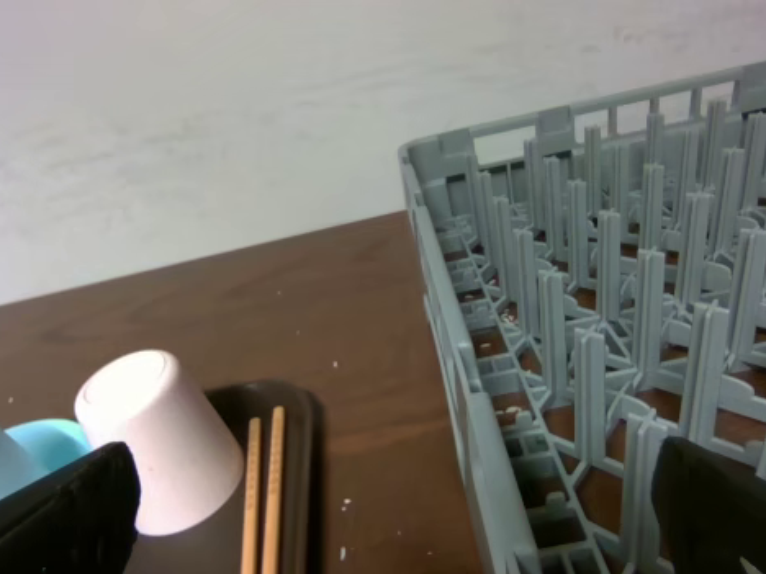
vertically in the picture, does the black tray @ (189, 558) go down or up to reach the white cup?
up
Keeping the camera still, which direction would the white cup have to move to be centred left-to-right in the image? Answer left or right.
right
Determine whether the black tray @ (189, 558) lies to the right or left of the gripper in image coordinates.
left
